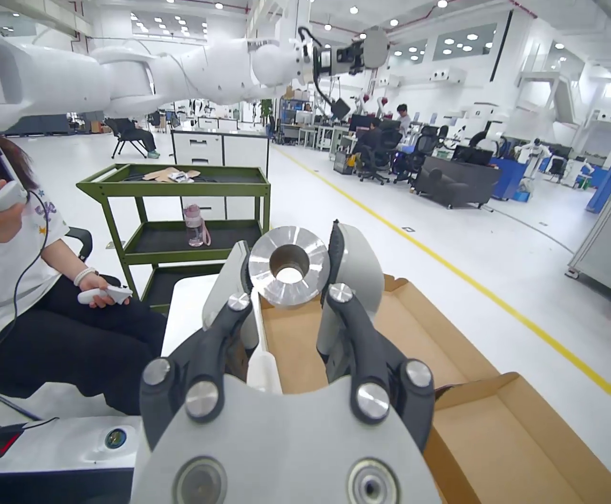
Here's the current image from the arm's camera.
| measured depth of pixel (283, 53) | 0.449 m |
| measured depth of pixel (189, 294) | 0.630 m |
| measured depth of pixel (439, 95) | 5.257 m |
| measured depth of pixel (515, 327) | 1.323 m |
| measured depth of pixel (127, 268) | 0.996 m |
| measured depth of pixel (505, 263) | 1.974 m |
